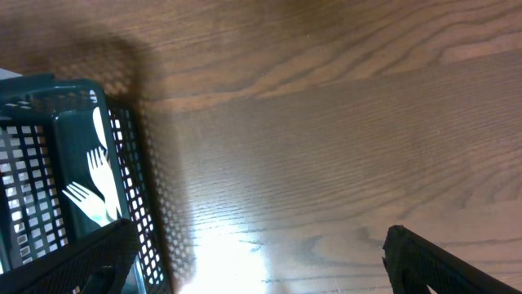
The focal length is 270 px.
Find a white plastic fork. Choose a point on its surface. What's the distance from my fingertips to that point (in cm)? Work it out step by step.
Where the fingertips would meet: at (258, 243), depth ≈ 9.5 cm
White plastic fork: at (82, 196), depth ≈ 31.2 cm
Forward = object depth - fingertip depth = 31.2 - 9.5 = 21.7 cm
Right of the fingertips ≈ -20.9 cm
Down from the fingertips ≈ 2.5 cm
Straight-line distance = sqrt(forward^2 + right^2 + down^2) = sqrt(21.7^2 + (-20.9)^2 + 2.5^2) = 30.2 cm
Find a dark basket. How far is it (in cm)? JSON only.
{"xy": [47, 135], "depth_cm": 30.8}
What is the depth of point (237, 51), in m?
0.31
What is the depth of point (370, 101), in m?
0.32
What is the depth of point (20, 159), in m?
0.27
